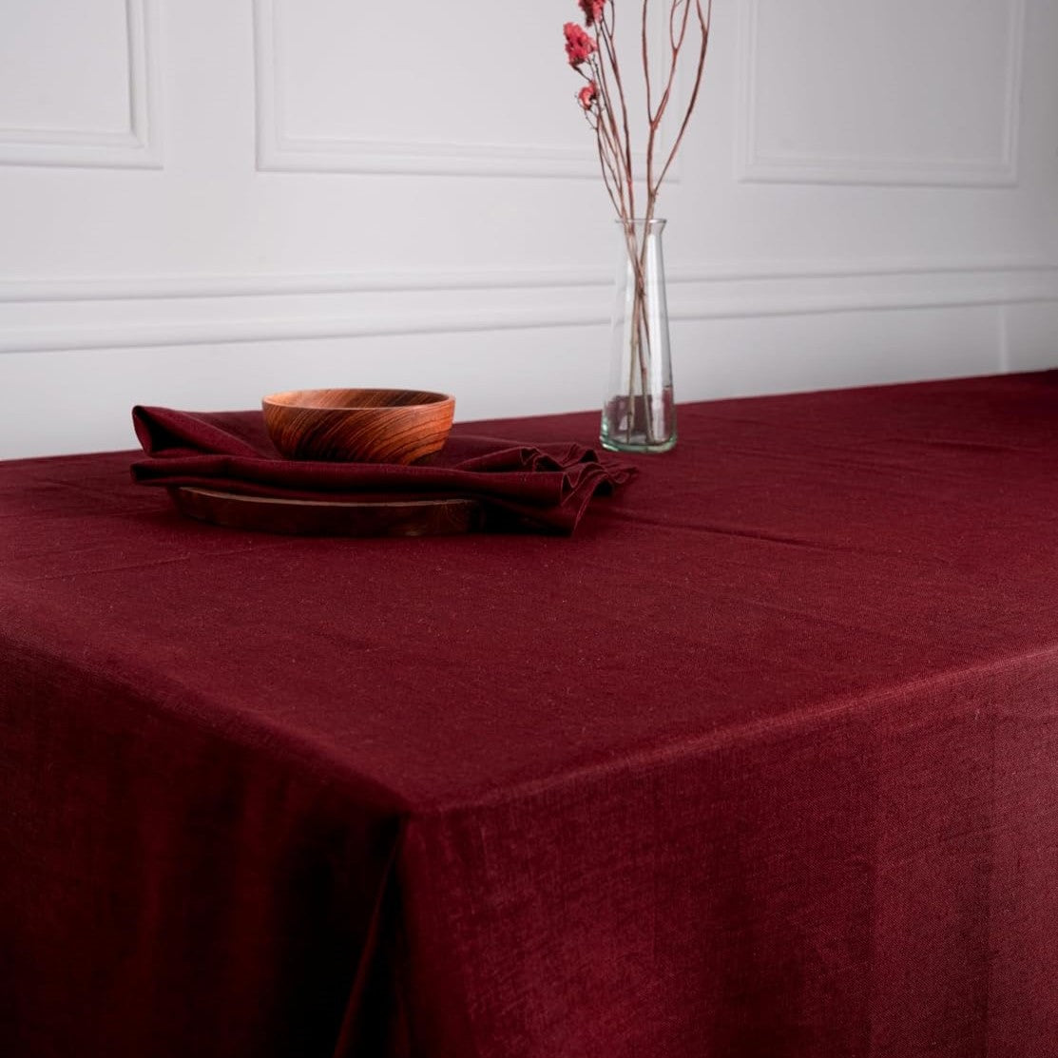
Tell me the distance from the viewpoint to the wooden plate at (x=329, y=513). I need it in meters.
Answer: Roughly 1.389 meters.
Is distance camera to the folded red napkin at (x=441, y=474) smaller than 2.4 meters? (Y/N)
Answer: Y
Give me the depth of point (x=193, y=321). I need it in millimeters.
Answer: It's about 1974 millimeters away.
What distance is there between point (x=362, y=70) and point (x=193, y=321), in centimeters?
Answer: Approximately 29.0 centimeters.
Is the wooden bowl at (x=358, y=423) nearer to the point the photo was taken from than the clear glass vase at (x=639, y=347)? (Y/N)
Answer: Y
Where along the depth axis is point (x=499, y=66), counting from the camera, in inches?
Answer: The depth is 84.8 inches.
